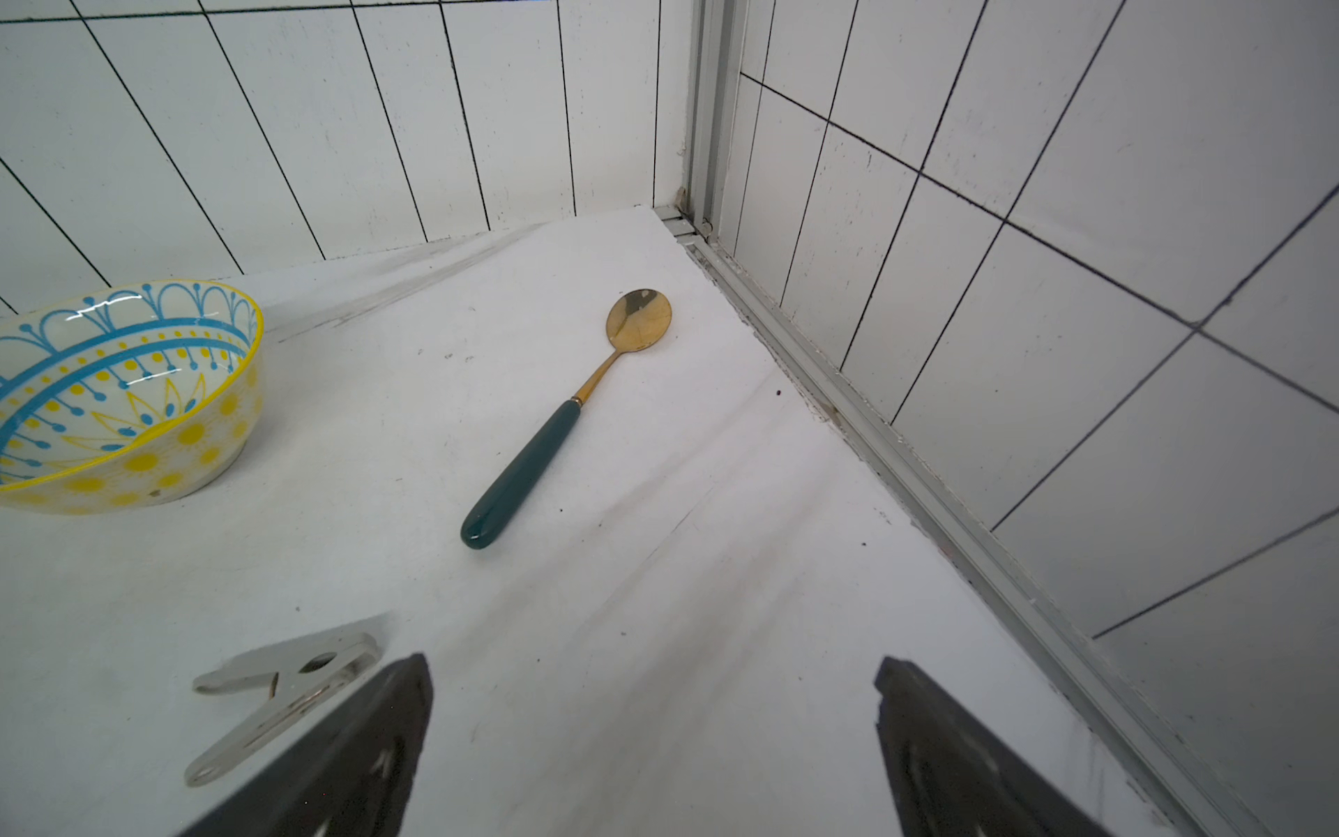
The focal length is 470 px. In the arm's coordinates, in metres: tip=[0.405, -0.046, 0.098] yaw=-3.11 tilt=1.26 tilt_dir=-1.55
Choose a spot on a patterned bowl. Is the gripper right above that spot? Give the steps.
Patterned bowl: at (127, 370)
Where the gripper would land: (650, 782)
Gap right in the image ≈ -0.263 m
Gap up in the image ≈ 0.147 m
Image right, in the arm's axes = (cos(yaw), sin(yaw)) = (cos(-3.11), sin(-3.11)) = (-1.000, -0.032)
Image up, in the arm's axes = (-sin(yaw), cos(yaw)) = (0.032, -1.000)
Move = gap right × image right + gap up × image up = -0.263 × (-1.000, -0.032) + 0.147 × (0.032, -1.000) = (0.268, -0.139) m
Target = tip + move = (0.405, -0.046) + (0.268, -0.139) = (0.673, -0.185) m
Distance to move = √(0.268² + (-0.139)²) = 0.302 m
Lined up (within 0.02 m)? 0.302 ≥ 0.02, so no
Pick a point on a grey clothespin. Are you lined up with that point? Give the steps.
Grey clothespin: at (309, 667)
Where the gripper would land: (650, 782)
Gap right in the image ≈ -0.125 m
Gap up in the image ≈ 0.029 m
Image right, in the arm's axes = (cos(yaw), sin(yaw)) = (cos(-3.11), sin(-3.11)) = (-1.000, -0.032)
Image up, in the arm's axes = (-sin(yaw), cos(yaw)) = (0.032, -1.000)
Move = gap right × image right + gap up × image up = -0.125 × (-1.000, -0.032) + 0.029 × (0.032, -1.000) = (0.126, -0.025) m
Target = tip + move = (0.405, -0.046) + (0.126, -0.025) = (0.531, -0.071) m
Distance to move = √(0.126² + (-0.025)²) = 0.128 m
Lined up (within 0.02 m)? 0.128 ≥ 0.02, so no
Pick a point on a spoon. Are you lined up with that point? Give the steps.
Spoon: at (639, 315)
Where the gripper would land: (650, 782)
Gap right in the image ≈ -0.011 m
Gap up in the image ≈ 0.220 m
Image right, in the arm's axes = (cos(yaw), sin(yaw)) = (cos(-3.11), sin(-3.11)) = (-1.000, -0.032)
Image up, in the arm's axes = (-sin(yaw), cos(yaw)) = (0.032, -1.000)
Move = gap right × image right + gap up × image up = -0.011 × (-1.000, -0.032) + 0.220 × (0.032, -1.000) = (0.018, -0.220) m
Target = tip + move = (0.405, -0.046) + (0.018, -0.220) = (0.423, -0.266) m
Distance to move = √(0.018² + (-0.220)²) = 0.221 m
Lined up (within 0.02 m)? 0.221 ≥ 0.02, so no
